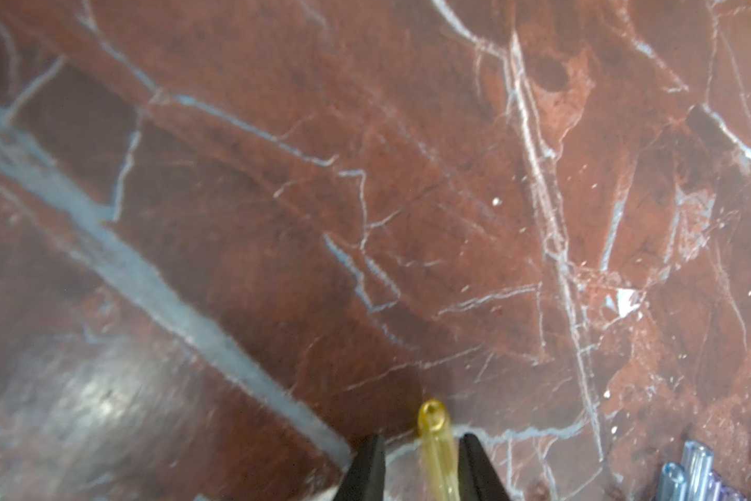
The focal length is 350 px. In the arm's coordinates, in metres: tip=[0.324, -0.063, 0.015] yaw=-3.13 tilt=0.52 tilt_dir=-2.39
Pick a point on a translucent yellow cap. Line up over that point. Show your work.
Translucent yellow cap: at (439, 462)
Going straight down, the gripper lands at: (412, 439)
Offset right in the image ~ 0.008 m
Offset up in the image ~ -0.009 m
Image right, in the arm's axes = (cos(yaw), sin(yaw)) = (cos(-3.13), sin(-3.13)) = (-1.000, -0.012)
Image up, in the arm's axes = (-sin(yaw), cos(yaw)) = (0.012, -1.000)
Move = offset right * image right + offset up * image up = 0.008 * (-1.000, -0.012) + (-0.009) * (0.012, -1.000) = (-0.008, 0.009) m
New position = tip + move = (0.324, -0.063) + (-0.008, 0.009) = (0.316, -0.054) m
Distance to move = sqrt((-0.008)**2 + 0.009**2) = 0.012 m
Lined up before the move (within 0.02 m)? 0.012 < 0.02, so yes
